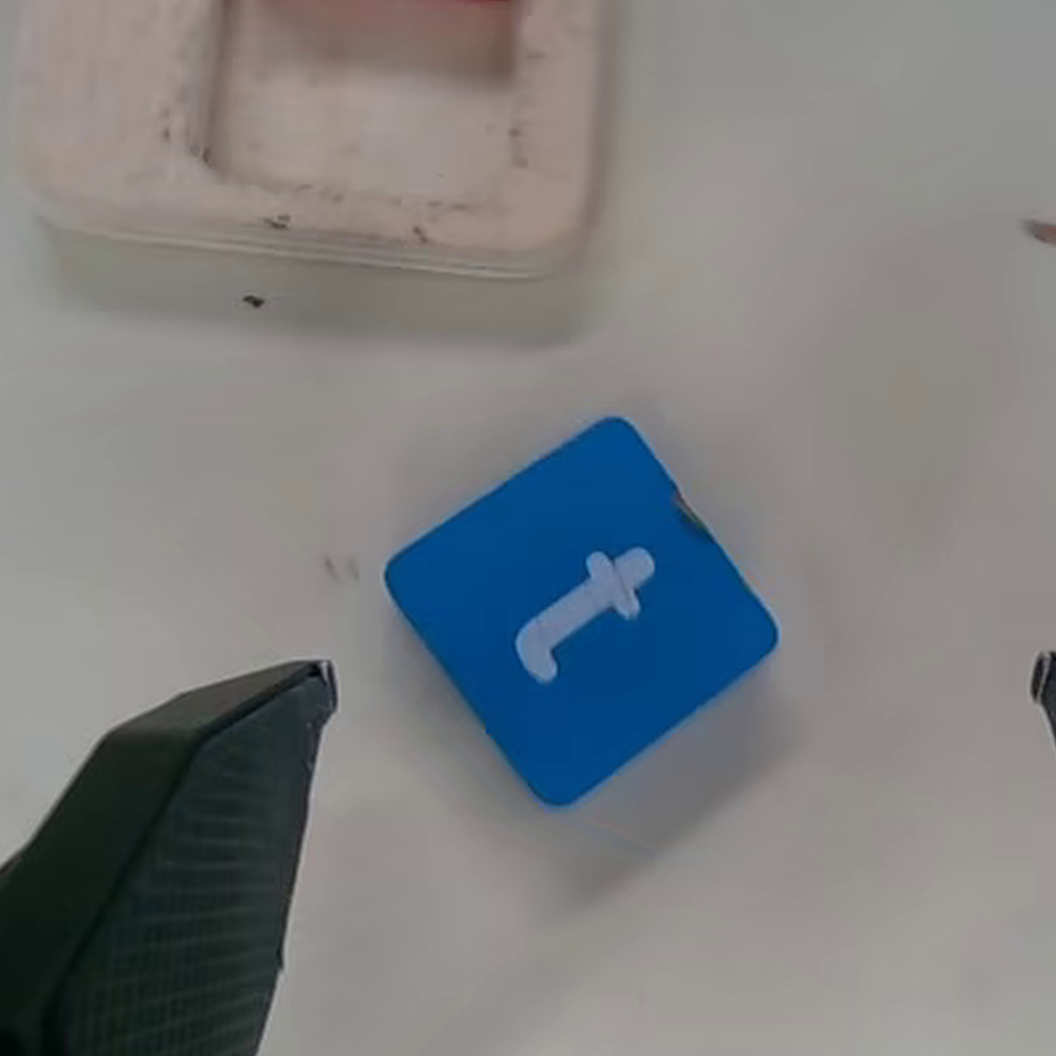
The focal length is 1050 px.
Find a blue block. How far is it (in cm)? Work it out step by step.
Location: (576, 600)
Edge pixels: (497, 489), (669, 730)
Apparent size = √((669 − 497)² + (730 − 489)²) = 296 px
True size ≈ 3.3 cm
Distance from the camera = focal length × true size ÷ apparent size = 1050 × 3.3 ÷ 296 = 11.7 cm
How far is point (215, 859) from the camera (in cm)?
7.3
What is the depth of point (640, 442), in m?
0.122
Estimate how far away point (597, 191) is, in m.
0.131
